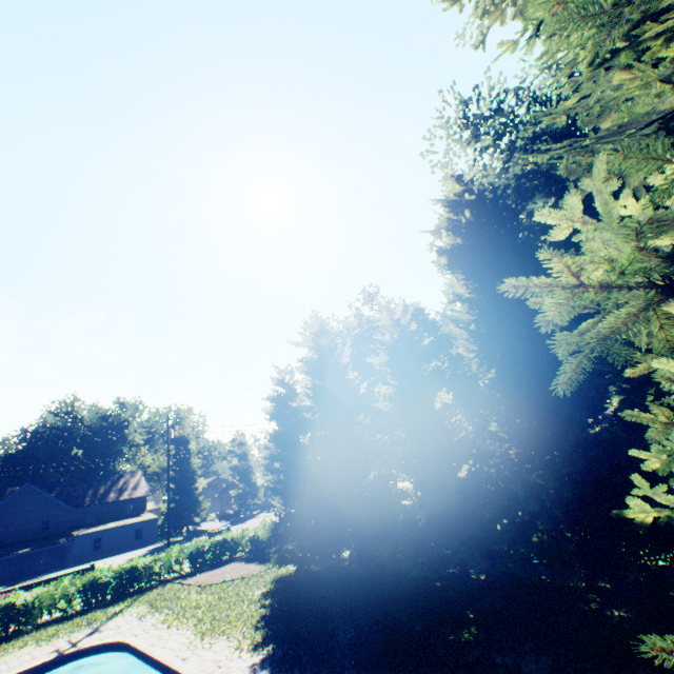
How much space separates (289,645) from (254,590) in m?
7.66

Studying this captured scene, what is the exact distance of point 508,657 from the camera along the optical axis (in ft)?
27.0

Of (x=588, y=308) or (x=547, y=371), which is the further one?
(x=547, y=371)

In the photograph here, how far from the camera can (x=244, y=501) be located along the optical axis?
65438mm

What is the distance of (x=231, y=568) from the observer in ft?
77.8

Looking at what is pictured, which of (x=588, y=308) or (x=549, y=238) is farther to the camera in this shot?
(x=588, y=308)

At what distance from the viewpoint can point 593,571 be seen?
9.49 m

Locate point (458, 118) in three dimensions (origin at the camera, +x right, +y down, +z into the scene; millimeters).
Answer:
(7461, -13404, 20672)

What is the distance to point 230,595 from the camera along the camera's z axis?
682 inches

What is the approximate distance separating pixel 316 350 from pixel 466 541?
12189 millimetres

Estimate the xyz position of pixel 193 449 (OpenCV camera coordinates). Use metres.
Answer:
(-22.74, 17.74, 53.31)

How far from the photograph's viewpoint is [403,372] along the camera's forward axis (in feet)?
52.9

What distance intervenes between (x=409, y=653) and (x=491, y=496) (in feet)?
20.7

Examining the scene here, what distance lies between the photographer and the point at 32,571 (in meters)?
43.7

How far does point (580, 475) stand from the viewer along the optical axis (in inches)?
415

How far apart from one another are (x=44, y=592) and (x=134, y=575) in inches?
180

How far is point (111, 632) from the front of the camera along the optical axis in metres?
15.6

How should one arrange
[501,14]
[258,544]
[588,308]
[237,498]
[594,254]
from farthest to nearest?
[237,498]
[258,544]
[501,14]
[588,308]
[594,254]

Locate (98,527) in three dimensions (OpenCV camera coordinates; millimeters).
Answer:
(-33267, 26511, 47000)

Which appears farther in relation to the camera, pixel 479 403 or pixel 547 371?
pixel 479 403

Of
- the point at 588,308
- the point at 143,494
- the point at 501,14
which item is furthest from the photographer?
the point at 143,494

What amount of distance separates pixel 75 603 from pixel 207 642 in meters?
15.0

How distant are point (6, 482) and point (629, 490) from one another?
77.5 meters
